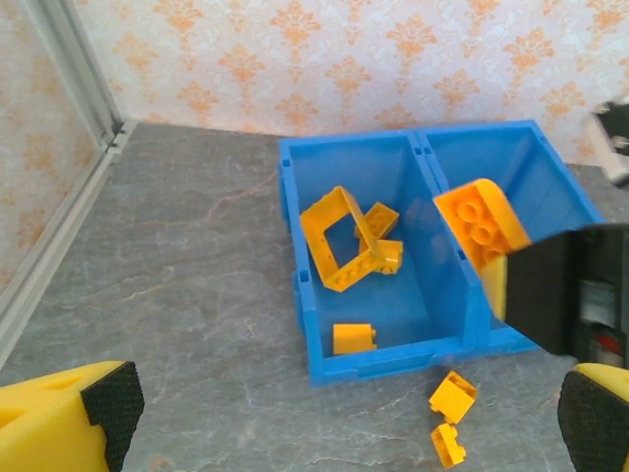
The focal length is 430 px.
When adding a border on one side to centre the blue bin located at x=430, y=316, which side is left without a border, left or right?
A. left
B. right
A
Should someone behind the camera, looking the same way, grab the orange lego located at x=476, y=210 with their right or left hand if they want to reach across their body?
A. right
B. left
B
